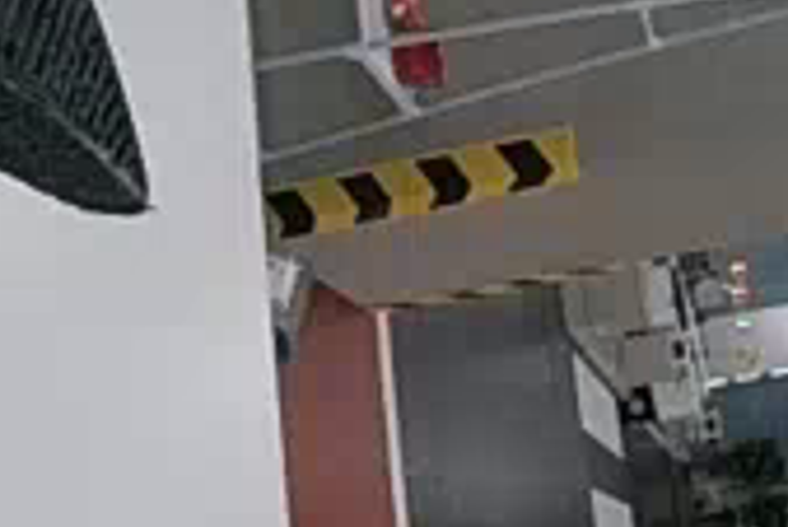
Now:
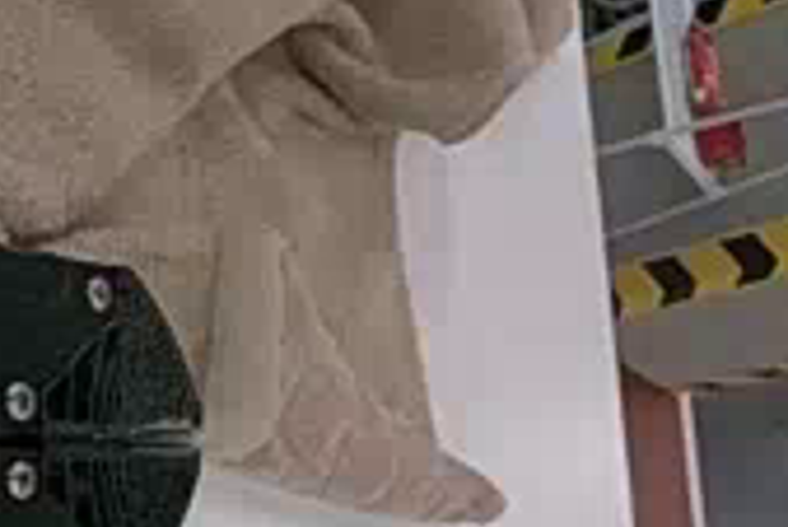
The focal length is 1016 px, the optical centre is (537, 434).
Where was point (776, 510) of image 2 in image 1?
[471, 427]
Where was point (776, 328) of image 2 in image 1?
[470, 252]
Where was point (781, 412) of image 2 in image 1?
[479, 332]
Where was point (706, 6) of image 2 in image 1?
out of view
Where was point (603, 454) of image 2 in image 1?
[252, 388]
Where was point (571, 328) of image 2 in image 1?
[218, 262]
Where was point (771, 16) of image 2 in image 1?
out of view
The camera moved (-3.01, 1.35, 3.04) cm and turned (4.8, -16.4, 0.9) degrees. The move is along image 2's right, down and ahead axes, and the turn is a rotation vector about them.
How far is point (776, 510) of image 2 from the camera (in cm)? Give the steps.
In image 1: (471, 427)
Lens distortion: small
Without the rotation = (471, 427) rotated by (-4.8, 16.4, -0.9) degrees = (767, 512)
Shift in x = 767 - 776 = -9 px, too small to triangulate
Depth by eye: about 402.9 cm
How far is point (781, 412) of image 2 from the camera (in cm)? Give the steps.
In image 1: (479, 332)
Lens distortion: small
Without the rotation = (479, 332) rotated by (-4.8, 16.4, -0.9) degrees = (773, 415)
Shift in x = 773 - 781 = -8 px, too small to triangulate
Depth by eye: about 439.5 cm
